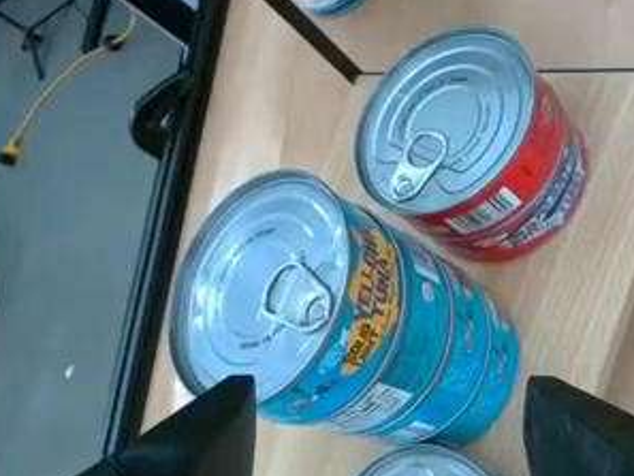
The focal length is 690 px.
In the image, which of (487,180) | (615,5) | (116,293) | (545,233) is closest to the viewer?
(487,180)

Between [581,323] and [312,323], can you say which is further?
[581,323]

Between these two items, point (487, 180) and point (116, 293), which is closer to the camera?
point (487, 180)

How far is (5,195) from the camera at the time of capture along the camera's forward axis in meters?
2.69

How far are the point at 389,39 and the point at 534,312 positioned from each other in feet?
0.85

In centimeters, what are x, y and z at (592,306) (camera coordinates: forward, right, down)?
(28.7, 11.5, 2.9)

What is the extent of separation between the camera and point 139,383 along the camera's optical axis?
0.51 m

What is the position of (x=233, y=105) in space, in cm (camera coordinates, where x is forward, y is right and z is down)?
(57.9, -6.8, -10.7)

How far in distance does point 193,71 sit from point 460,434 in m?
0.43

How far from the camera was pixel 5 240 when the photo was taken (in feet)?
8.39

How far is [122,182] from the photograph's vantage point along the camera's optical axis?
219.1cm

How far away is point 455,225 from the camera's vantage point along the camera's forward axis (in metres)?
0.29

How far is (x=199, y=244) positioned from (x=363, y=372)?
0.262ft

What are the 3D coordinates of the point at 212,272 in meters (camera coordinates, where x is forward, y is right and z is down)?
(0.246, -0.037, 0.012)

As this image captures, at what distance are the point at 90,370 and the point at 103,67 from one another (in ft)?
3.84

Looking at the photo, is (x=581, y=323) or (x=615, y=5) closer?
(x=581, y=323)

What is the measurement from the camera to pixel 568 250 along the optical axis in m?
0.30

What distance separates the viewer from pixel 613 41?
0.38 m

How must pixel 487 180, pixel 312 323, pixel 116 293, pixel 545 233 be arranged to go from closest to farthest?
1. pixel 312 323
2. pixel 487 180
3. pixel 545 233
4. pixel 116 293

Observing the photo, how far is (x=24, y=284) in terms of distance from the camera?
2.35 m

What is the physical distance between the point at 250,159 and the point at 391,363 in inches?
13.39

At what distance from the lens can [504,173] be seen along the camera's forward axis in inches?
10.53

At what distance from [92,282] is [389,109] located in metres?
1.93
